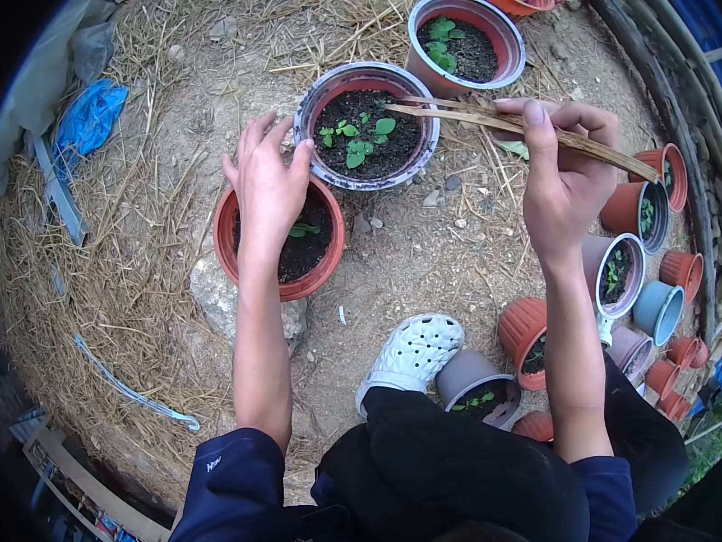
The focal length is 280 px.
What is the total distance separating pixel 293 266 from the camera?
39.4cm

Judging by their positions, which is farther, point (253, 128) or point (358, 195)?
point (358, 195)

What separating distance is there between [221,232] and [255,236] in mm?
124

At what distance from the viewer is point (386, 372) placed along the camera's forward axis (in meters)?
0.489

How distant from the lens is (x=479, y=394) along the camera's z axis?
18.72 inches

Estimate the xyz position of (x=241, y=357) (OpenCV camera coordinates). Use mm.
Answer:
(-139, 96, 286)

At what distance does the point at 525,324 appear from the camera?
0.434 meters

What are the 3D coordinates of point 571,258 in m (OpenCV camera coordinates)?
(0.173, -0.011, 0.182)

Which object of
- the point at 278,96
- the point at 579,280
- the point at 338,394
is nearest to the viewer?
the point at 579,280

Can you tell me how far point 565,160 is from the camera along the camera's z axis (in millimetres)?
153

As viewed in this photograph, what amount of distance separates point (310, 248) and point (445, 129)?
1.014ft

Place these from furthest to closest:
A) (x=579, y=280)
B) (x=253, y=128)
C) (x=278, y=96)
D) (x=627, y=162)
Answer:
(x=278, y=96) > (x=253, y=128) > (x=579, y=280) > (x=627, y=162)

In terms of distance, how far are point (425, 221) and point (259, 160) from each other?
0.320 meters

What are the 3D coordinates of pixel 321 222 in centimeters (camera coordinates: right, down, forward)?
(-5.4, -6.6, 37.6)

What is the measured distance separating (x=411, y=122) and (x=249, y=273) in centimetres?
28.3

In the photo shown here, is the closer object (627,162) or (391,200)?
(627,162)

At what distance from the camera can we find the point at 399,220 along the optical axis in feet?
1.592

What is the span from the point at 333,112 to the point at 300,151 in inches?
4.05

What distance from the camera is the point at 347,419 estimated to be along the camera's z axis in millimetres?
597

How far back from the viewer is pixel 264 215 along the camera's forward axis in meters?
0.248

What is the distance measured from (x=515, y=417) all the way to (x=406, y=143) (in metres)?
0.791

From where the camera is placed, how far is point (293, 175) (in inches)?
10.42

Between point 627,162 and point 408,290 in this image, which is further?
point 408,290
